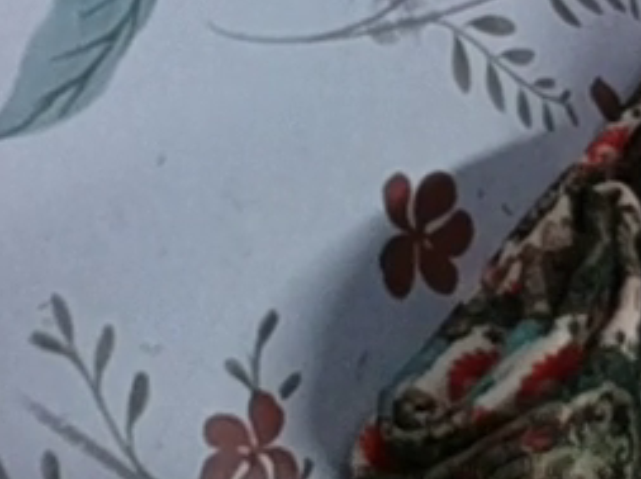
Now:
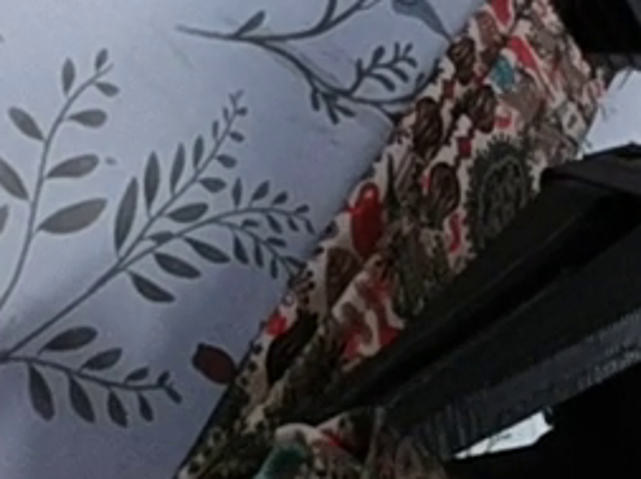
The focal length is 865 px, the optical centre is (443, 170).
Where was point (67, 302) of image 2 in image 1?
out of view
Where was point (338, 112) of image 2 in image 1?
out of view
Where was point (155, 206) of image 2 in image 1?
out of view
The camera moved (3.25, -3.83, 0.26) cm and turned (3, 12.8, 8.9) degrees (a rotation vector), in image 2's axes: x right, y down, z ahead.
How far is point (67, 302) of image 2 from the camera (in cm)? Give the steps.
Same point in image 1: out of view, so can't triangulate
Depth by eye ≈ 12.1 cm
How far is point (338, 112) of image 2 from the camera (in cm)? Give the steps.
Same point in image 1: out of view, so can't triangulate
Depth by eye ≈ 19.0 cm
